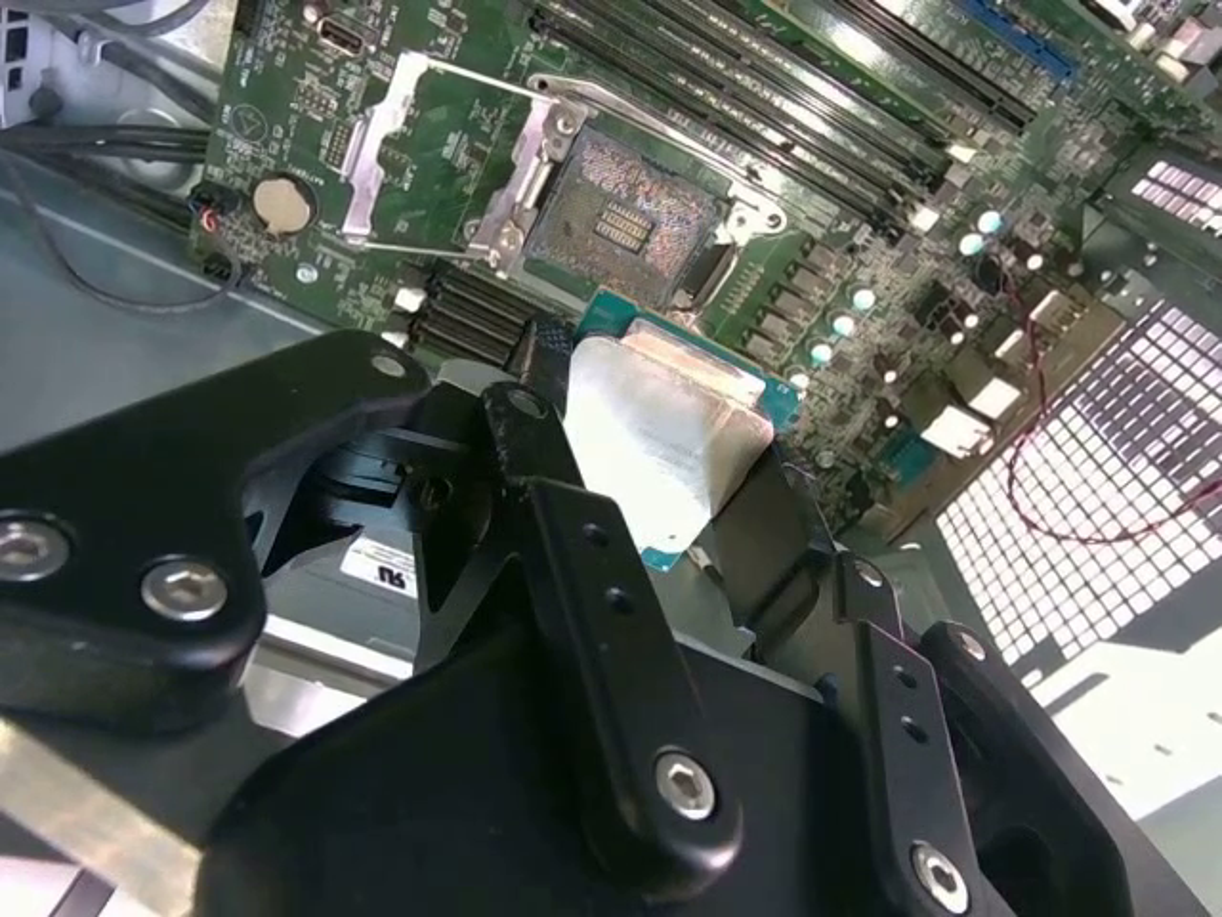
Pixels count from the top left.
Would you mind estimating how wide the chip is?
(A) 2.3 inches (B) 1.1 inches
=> A
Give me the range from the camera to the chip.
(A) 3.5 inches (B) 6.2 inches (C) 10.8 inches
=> C
